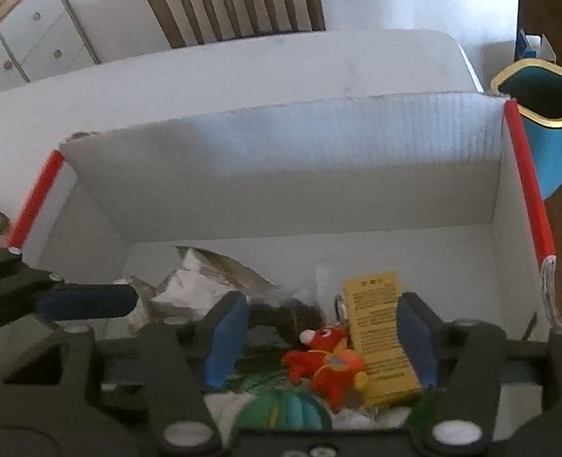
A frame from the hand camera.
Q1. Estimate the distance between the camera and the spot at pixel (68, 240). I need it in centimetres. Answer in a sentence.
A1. The picture puts the spot at pixel (68, 240) at a depth of 28.8 centimeters.

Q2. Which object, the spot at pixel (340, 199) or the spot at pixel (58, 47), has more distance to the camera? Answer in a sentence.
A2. Of the spot at pixel (340, 199) and the spot at pixel (58, 47), the one sitting further away is the spot at pixel (58, 47).

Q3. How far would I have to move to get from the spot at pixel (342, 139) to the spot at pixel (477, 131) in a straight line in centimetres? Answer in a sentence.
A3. From the spot at pixel (342, 139) to the spot at pixel (477, 131) it is 7.4 centimeters.

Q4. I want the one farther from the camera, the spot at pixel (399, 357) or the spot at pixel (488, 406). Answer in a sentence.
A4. Of the spot at pixel (399, 357) and the spot at pixel (488, 406), the one with the larger depth is the spot at pixel (399, 357).

